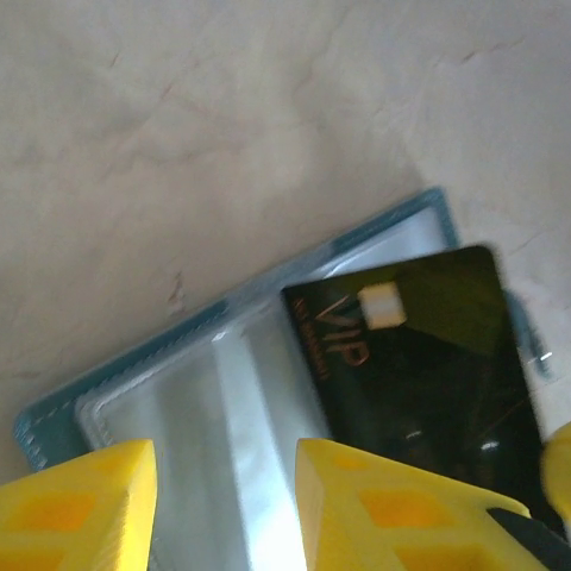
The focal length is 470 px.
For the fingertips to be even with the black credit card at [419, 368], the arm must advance 3 cm.
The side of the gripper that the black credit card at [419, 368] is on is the right.
